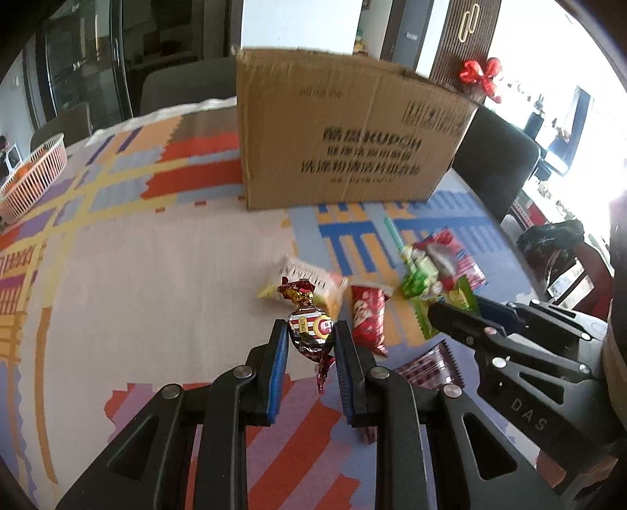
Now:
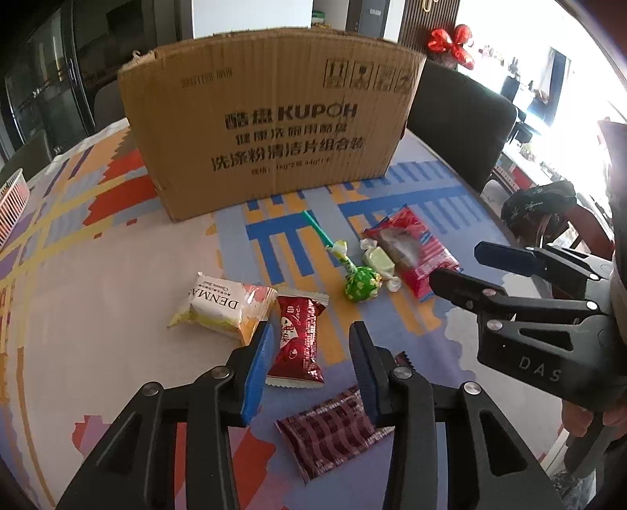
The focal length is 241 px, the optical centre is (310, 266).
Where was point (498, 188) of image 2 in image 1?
[513, 223]
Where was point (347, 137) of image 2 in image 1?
[408, 165]
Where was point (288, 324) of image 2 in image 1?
[364, 306]
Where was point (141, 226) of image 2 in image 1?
[211, 209]
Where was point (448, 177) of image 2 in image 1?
[477, 208]
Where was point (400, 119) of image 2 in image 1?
[449, 156]
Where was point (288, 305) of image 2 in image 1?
[362, 291]
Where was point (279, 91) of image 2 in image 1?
[371, 119]
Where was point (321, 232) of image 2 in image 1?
[380, 239]
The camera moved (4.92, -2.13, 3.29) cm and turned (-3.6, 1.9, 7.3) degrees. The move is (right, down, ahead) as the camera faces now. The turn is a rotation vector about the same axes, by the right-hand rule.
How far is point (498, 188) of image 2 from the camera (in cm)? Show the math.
Match in image 1: (513, 223)
Lens distortion: too large to triangulate
Depth by eye ≈ 156.4 cm
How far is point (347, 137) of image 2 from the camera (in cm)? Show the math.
Match in image 1: (408, 165)
Lens distortion: too large to triangulate
Depth by eye ≈ 18.6 cm
